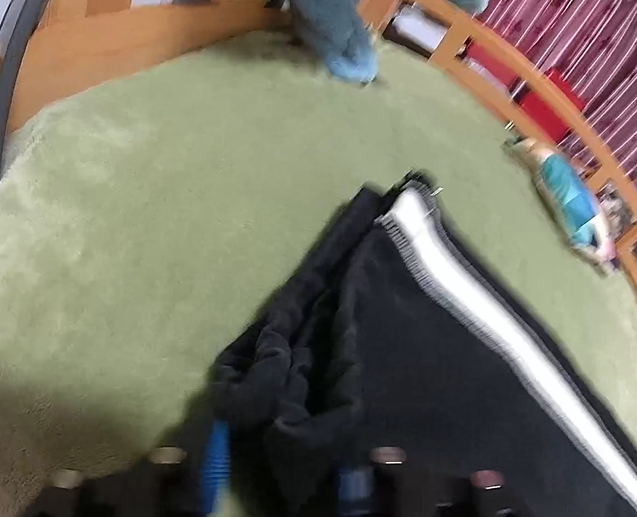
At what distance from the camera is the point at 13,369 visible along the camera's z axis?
7.4 centimetres

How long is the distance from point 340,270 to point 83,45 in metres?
0.276

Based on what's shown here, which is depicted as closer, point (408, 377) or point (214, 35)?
point (408, 377)

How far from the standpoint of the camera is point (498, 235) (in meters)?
0.358

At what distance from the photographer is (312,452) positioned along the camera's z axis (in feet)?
0.297

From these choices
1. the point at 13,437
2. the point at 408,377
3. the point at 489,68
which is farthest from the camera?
the point at 489,68

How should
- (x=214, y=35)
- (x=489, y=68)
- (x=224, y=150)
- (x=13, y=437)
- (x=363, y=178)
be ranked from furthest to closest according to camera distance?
(x=489, y=68) → (x=214, y=35) → (x=363, y=178) → (x=224, y=150) → (x=13, y=437)

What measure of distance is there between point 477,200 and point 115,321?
1.331 ft

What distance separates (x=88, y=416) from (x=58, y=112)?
18.4cm

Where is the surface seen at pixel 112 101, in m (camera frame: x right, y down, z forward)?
(-0.136, -0.116, 0.186)

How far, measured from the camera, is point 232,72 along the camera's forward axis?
302 mm

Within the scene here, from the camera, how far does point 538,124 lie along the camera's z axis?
5.557 ft

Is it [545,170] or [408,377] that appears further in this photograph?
[545,170]

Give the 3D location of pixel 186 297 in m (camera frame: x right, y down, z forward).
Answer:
(-0.055, 0.015, 0.132)

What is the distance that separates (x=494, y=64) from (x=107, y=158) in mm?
2233

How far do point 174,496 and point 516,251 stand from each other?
1.372 ft

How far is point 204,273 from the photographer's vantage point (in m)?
0.144

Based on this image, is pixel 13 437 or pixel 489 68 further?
pixel 489 68

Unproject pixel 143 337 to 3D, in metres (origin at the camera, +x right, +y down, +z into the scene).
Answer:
(-0.065, 0.028, 0.112)

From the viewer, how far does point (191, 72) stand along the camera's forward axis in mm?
268

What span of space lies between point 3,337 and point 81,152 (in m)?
0.112

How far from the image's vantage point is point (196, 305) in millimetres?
132

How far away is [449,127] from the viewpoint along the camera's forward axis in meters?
0.555
